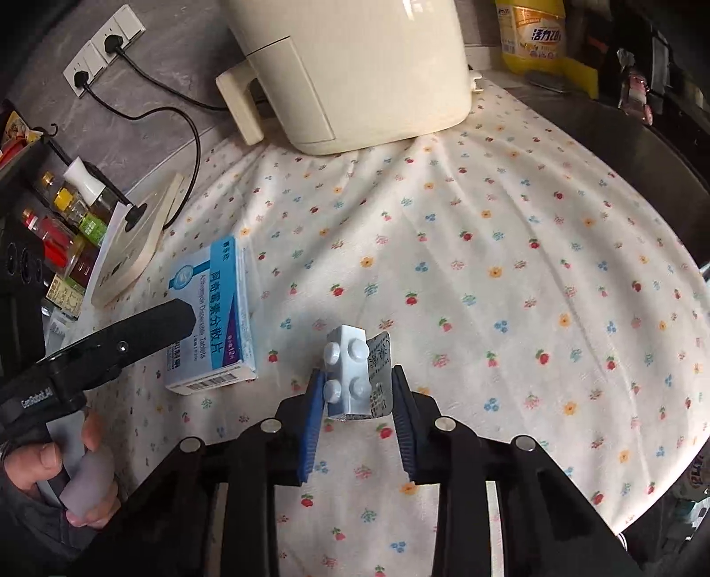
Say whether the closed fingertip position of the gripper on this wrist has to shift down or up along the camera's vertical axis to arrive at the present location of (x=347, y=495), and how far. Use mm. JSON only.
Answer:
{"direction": "down", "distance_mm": 58}

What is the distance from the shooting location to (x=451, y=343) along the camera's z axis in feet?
0.436

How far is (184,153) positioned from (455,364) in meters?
0.527

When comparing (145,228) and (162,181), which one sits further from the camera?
(162,181)

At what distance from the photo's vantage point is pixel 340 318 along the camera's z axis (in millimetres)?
158

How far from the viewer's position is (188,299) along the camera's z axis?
0.166 metres

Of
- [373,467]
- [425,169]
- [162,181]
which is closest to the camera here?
[373,467]

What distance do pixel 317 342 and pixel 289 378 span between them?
0.026m

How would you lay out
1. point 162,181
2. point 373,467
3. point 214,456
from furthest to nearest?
point 162,181 > point 373,467 > point 214,456

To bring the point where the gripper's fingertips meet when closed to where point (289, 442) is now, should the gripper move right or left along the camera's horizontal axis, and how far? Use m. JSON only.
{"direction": "left", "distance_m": 0.021}

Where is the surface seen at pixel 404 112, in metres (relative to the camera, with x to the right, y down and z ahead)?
(0.044, -0.167, 0.193)

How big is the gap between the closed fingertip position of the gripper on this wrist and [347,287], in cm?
6.0

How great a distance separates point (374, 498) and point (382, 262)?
5.27 inches

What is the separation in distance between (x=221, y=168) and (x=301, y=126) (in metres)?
0.180

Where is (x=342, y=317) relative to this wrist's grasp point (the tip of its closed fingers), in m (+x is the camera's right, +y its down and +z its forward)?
(-0.008, -0.029, 0.029)

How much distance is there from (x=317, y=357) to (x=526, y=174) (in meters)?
0.206

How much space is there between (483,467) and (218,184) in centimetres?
36.9

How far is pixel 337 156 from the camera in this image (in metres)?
0.238

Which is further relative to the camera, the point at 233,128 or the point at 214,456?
the point at 233,128

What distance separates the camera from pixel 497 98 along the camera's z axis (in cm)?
22.5

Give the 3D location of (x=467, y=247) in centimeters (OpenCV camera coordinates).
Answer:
(7.0, -3.5, 15.6)

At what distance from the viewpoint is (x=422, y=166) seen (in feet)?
0.644

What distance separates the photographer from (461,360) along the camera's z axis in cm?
12.7

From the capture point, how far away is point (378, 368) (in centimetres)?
11.9

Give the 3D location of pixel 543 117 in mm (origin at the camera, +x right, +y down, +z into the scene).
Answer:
(216, -214, 200)

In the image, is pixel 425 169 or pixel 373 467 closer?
pixel 373 467

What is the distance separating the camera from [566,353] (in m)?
0.109
